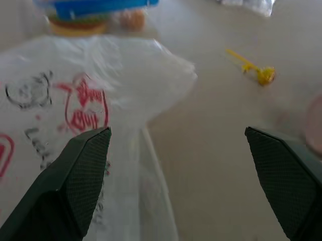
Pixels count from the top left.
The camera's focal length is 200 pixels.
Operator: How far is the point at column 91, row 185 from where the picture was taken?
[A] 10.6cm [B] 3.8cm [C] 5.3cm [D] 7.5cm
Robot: [D] 7.5cm
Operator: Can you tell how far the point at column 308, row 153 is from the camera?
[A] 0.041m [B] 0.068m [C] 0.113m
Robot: [B] 0.068m
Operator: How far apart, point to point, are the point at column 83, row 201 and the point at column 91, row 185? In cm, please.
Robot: 0.8cm
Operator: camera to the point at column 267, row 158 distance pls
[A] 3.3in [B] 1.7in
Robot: [A] 3.3in
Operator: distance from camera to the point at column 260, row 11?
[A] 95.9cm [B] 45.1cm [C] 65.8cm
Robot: [B] 45.1cm
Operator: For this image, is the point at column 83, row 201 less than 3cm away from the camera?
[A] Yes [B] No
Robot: [B] No
